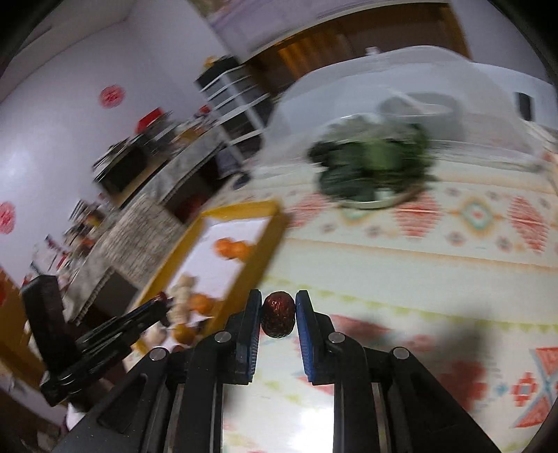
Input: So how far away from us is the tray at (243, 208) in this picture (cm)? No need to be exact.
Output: Looks like 41cm.
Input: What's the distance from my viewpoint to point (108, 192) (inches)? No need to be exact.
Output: It's roughly 41in from the lens.
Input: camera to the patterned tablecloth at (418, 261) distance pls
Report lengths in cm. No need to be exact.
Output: About 20cm.
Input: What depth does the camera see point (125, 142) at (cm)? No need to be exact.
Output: Approximately 111cm.
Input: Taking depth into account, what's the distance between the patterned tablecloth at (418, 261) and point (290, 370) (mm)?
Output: I'd say 185mm.
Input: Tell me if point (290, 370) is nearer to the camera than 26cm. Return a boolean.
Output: true
